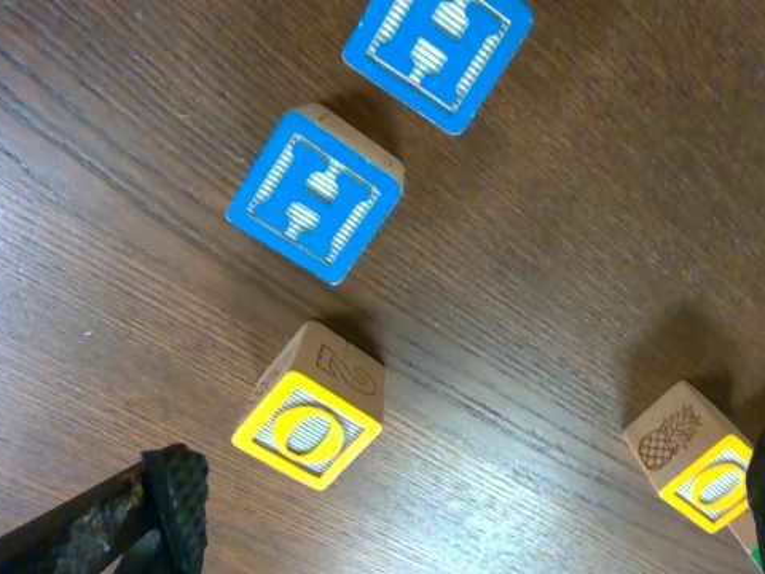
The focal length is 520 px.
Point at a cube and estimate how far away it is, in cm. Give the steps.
Position in the image: (309, 428)
Opposite edges: (277, 468), (357, 349)
Size in pixels = sqrt((357 - 277)^2 + (468 - 349)^2) = 143 px
True size: about 4.0 cm
Distance = focal length * true size / size in pixels = 520 * 4.0 / 143 = 14.5 cm
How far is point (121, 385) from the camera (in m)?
0.16
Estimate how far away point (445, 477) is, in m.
0.19
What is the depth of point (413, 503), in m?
0.19
